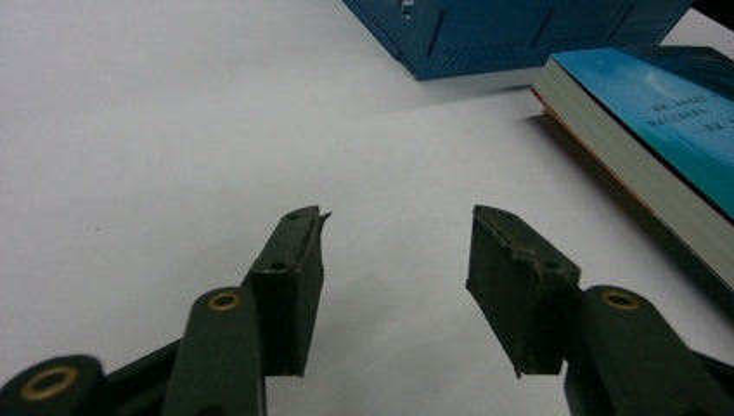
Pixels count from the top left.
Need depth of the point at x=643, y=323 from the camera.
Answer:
2.4 inches
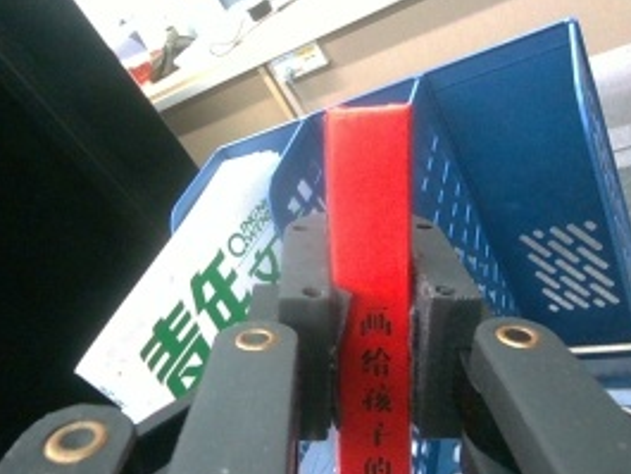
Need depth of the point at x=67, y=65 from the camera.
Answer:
54.0 inches
